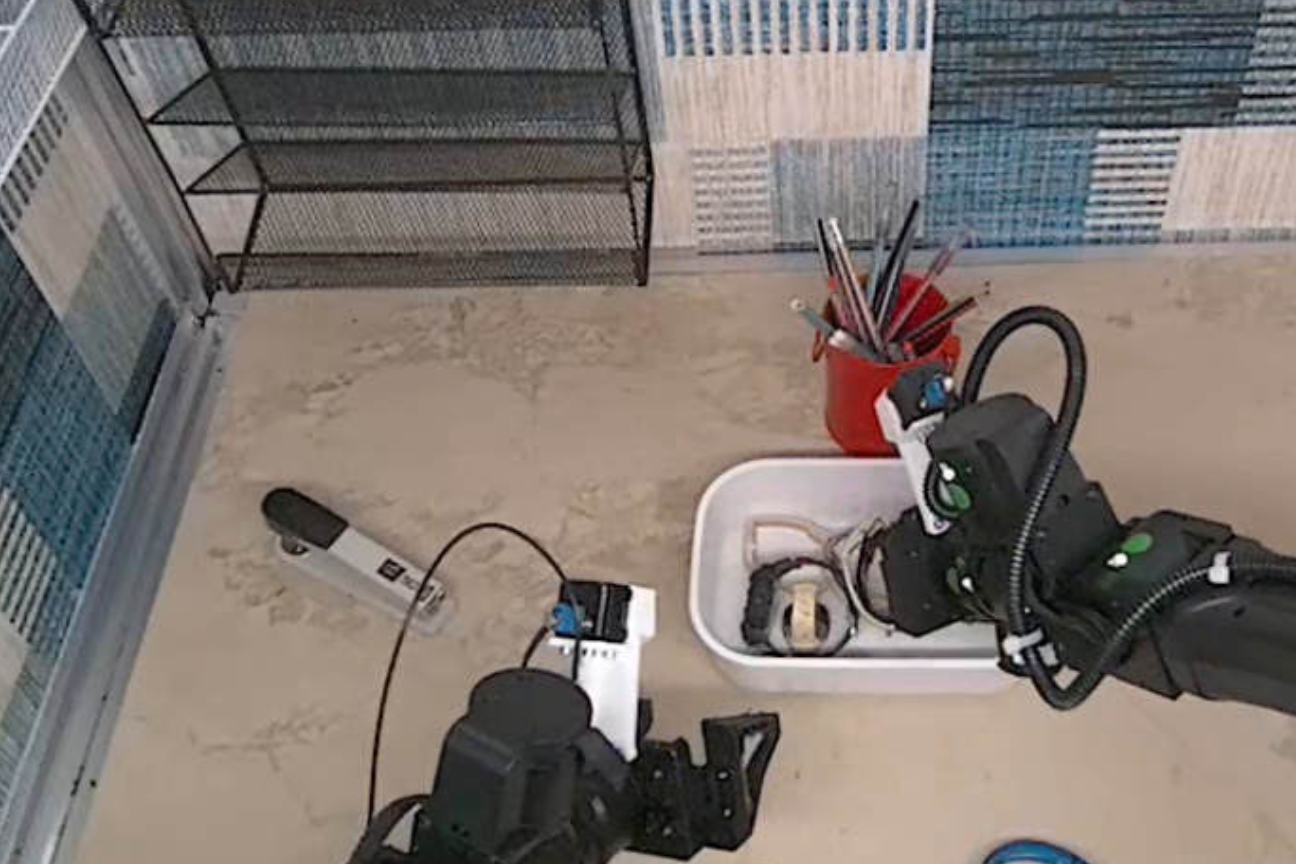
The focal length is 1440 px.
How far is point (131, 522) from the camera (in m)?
1.13
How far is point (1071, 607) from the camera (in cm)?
68.6
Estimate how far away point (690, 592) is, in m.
0.95
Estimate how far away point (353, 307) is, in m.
1.21
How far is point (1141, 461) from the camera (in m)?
1.10
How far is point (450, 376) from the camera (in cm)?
116.2
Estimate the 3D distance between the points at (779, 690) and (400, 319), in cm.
48.0
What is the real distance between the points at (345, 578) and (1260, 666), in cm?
65.6
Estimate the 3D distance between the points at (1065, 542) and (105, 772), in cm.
66.9
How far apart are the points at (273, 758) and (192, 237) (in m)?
0.38
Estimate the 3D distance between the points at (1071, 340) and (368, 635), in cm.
56.0
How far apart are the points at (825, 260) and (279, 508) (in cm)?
42.2
